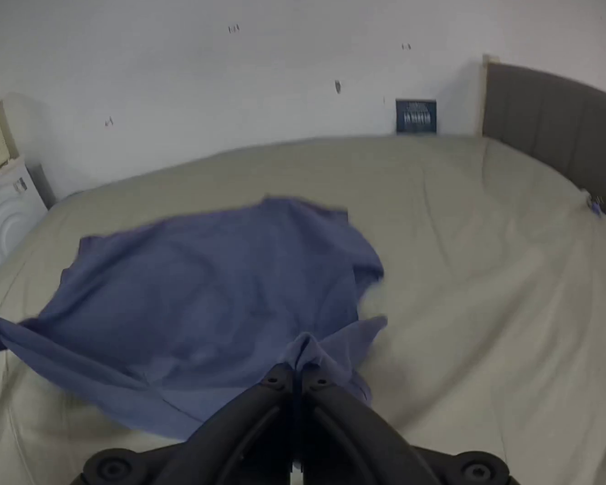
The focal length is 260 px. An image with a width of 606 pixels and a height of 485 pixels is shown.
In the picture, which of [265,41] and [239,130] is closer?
[265,41]

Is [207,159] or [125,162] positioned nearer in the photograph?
[207,159]

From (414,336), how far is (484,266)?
159 mm

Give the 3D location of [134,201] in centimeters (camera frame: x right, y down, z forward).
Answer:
(-49.6, -12.7, 65.7)

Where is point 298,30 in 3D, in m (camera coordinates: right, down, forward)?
(-0.012, -0.743, 0.710)

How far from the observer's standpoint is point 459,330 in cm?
24.2

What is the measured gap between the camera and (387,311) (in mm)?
281

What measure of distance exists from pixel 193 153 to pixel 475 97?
120.6cm

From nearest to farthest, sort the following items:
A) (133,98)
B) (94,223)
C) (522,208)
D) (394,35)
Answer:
(522,208), (94,223), (394,35), (133,98)

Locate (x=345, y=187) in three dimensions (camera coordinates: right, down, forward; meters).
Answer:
(0.088, -0.113, 0.524)

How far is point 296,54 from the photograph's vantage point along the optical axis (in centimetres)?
76.6

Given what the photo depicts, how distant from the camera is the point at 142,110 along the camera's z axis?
844 mm

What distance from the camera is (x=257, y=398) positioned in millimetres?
76

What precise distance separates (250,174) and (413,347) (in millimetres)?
566

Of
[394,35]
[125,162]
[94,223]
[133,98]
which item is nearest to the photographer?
[94,223]

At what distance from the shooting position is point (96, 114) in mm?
820

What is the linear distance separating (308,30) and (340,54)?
14.5cm

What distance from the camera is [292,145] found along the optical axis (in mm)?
835

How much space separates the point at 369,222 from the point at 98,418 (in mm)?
478

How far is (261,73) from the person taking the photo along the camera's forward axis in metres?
0.81

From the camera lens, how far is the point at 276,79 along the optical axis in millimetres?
820

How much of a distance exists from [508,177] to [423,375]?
1.760 feet

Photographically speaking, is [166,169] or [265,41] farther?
[166,169]
